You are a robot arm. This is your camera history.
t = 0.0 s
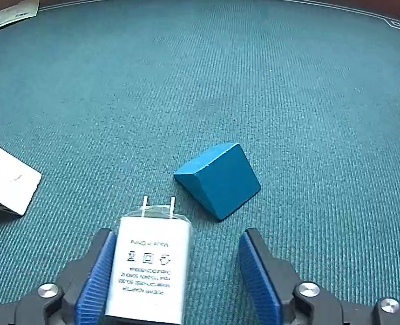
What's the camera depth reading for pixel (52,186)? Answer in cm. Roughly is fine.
15 centimetres.
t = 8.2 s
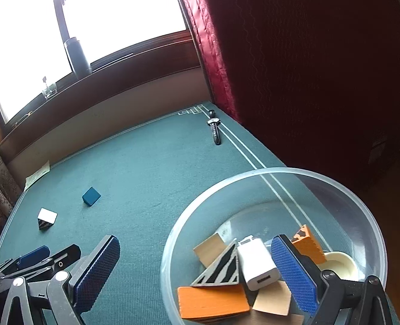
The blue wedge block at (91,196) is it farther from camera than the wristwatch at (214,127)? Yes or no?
No.
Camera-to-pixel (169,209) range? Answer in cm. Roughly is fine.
25 centimetres.
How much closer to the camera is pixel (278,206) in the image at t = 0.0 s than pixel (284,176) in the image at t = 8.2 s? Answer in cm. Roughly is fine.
8 centimetres.
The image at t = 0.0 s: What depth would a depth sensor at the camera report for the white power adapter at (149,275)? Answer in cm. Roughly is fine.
10 centimetres.
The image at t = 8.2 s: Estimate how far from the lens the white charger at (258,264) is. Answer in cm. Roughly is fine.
13 centimetres.
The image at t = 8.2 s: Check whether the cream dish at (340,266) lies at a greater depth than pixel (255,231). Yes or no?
No.
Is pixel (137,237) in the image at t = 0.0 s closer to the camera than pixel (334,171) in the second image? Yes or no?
Yes.
